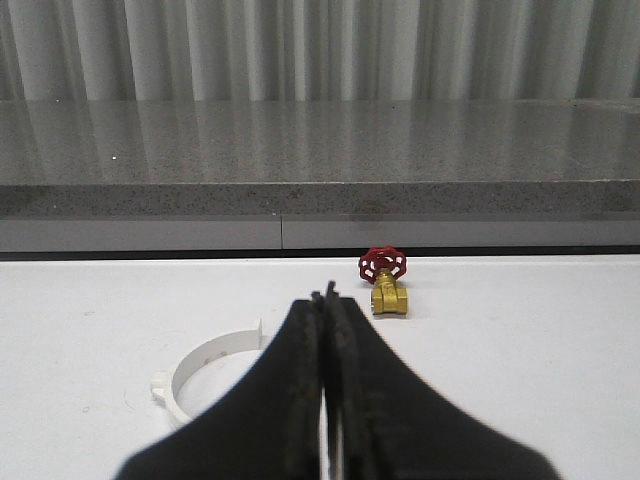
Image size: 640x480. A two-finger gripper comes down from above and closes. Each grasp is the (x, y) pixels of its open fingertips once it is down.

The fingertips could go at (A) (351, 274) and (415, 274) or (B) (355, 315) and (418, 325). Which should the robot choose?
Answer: A

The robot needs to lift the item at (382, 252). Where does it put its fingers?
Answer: [[357, 283], [413, 284]]

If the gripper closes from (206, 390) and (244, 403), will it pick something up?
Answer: No

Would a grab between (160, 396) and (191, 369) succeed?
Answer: No

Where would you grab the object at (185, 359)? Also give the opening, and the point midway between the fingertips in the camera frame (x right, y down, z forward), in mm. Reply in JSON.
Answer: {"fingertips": [[159, 376], [194, 388]], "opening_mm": 34, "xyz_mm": [-115, 131, 393]}

